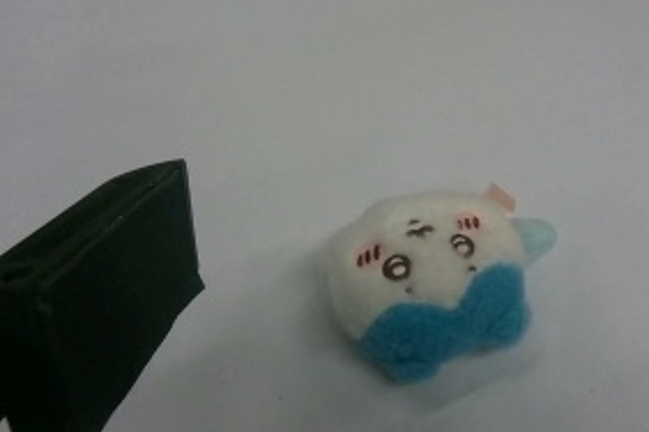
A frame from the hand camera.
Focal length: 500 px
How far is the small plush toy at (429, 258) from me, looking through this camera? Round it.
15 cm
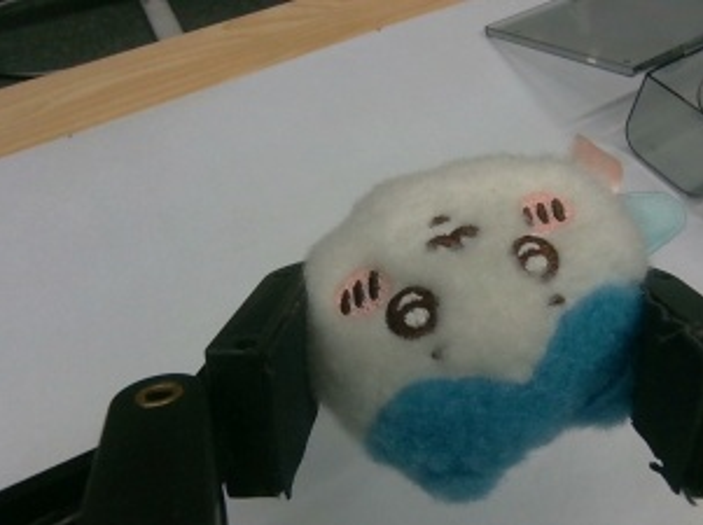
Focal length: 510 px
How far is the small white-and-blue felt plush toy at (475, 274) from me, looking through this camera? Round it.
7 cm
